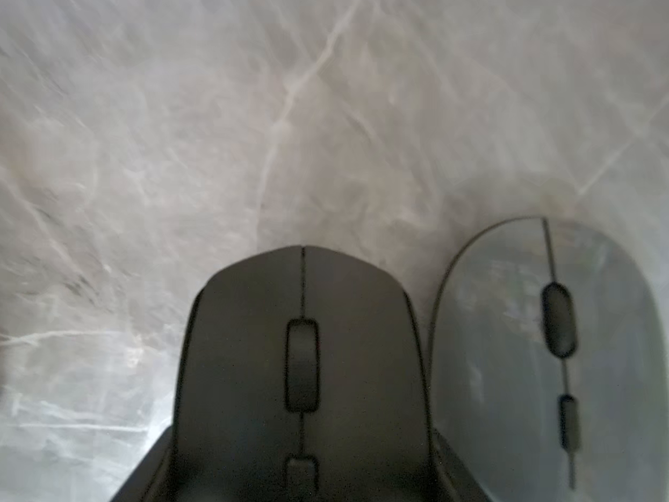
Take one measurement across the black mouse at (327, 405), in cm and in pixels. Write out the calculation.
Real size: about 5.4 cm
Endpoints: (175, 405), (427, 405)
Size in the image = 427 - 175 = 252 px
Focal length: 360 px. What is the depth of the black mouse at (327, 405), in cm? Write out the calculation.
Depth = focal length * real size / size in the image = 360 * 5.4 / 252 = 7.7 cm
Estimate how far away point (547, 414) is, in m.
0.092
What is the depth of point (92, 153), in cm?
14.3
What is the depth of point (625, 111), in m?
0.110
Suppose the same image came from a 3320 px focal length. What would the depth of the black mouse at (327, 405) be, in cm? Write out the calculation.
Depth = focal length * real size / size in the image = 3320 * 5.4 / 252 = 71.1 cm
